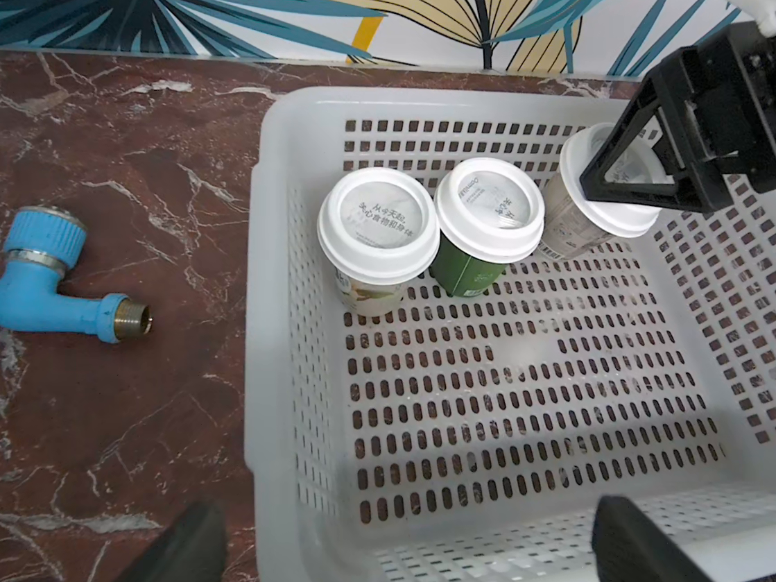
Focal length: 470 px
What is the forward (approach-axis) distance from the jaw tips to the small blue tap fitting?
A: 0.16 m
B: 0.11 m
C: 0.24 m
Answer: A
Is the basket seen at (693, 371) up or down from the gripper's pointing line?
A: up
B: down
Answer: B
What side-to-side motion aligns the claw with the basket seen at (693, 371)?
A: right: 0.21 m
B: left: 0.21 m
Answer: A
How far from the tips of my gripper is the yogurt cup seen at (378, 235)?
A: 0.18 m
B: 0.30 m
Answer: A
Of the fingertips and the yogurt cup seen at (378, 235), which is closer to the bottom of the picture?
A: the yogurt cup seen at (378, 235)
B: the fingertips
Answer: B
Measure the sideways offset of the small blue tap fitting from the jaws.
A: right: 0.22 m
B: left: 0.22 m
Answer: B
